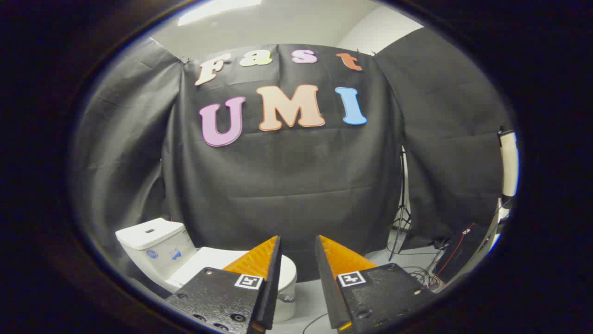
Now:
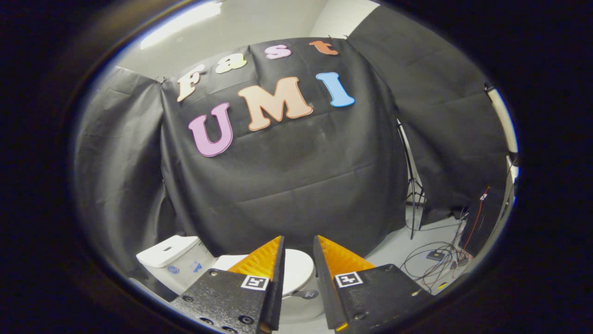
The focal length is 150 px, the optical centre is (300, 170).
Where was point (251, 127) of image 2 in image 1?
[261, 126]
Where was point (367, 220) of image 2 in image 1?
[351, 236]
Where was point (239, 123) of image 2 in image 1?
[251, 120]
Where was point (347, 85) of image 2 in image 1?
[363, 104]
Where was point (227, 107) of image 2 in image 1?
[242, 101]
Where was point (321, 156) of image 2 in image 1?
[323, 168]
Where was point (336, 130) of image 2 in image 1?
[342, 146]
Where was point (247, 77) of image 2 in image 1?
[269, 76]
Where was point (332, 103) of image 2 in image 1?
[345, 119]
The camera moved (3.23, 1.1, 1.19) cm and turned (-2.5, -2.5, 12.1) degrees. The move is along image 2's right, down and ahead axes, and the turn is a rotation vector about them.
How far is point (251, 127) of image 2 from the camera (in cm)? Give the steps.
Match in image 1: (261, 126)
Lens distortion: too large to triangulate
Depth by eye ≈ 69.4 cm
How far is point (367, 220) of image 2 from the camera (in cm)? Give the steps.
Match in image 1: (351, 236)
Lens distortion: too large to triangulate
Depth by eye ≈ 71.7 cm
